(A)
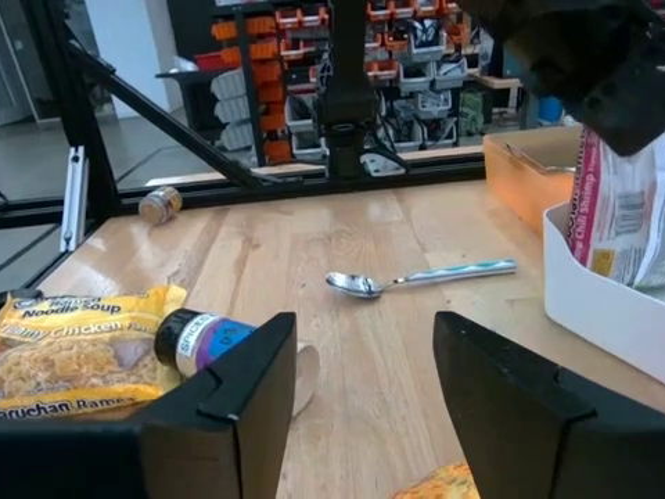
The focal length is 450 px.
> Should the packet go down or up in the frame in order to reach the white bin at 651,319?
down
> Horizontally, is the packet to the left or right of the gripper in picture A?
right
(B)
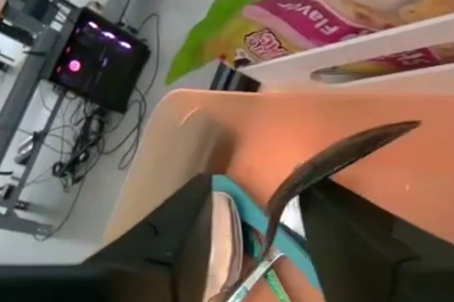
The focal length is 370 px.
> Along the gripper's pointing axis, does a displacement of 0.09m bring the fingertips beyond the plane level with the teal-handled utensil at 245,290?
yes
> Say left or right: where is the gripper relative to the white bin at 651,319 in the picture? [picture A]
left
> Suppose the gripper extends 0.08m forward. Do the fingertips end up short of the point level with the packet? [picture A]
yes
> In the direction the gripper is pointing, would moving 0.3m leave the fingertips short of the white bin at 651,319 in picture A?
no
